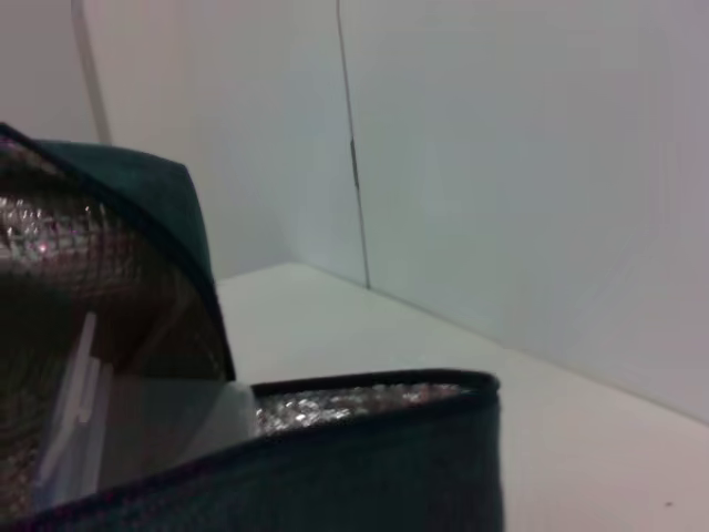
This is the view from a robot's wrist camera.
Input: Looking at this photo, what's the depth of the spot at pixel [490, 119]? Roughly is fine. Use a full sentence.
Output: The distance from the camera to the spot at pixel [490, 119] is 47 cm.
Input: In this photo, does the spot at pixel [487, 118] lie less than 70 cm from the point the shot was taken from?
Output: yep
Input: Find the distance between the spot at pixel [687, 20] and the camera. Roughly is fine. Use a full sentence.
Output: The camera's distance to the spot at pixel [687, 20] comes out to 35 cm.
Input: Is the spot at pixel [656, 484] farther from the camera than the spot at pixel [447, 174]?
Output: nope
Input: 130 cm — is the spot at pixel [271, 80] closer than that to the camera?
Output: yep
